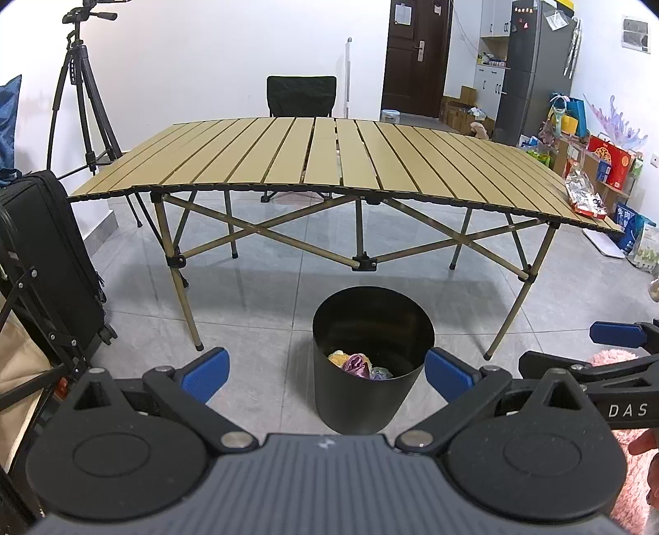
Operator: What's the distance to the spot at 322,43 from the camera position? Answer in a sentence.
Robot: In this image, the depth of the spot at 322,43 is roughly 155 cm.
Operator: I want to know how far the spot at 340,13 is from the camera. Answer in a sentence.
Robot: In camera coordinates, the spot at 340,13 has a depth of 141 cm.
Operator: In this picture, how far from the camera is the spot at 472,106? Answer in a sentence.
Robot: The estimated depth of the spot at 472,106 from the camera is 351 cm.
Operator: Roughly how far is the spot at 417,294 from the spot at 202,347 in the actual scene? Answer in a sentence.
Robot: The Euclidean distance from the spot at 417,294 to the spot at 202,347 measures 69 cm.
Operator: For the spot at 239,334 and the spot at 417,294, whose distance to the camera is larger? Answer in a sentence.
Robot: Between the spot at 239,334 and the spot at 417,294, the object deeper in the scene is the spot at 417,294.
